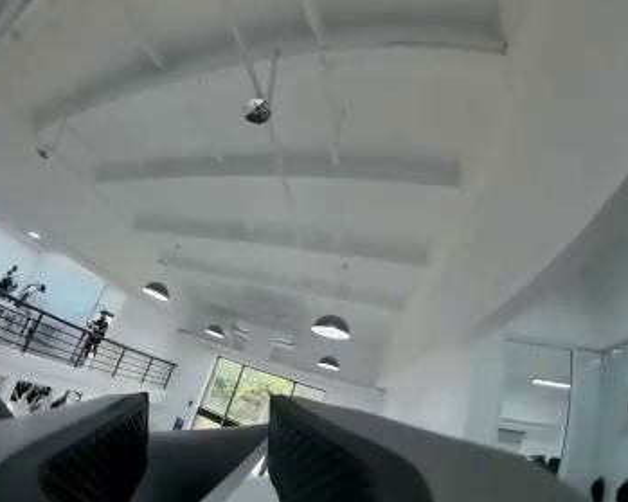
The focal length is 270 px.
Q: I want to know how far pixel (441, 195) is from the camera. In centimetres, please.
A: 319.1
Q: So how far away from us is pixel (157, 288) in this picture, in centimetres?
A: 419.6
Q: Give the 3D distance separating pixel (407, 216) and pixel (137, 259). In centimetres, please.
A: 507.7
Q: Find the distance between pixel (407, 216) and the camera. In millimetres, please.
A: 3570
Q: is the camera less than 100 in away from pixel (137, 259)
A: no
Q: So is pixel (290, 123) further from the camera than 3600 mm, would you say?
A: no
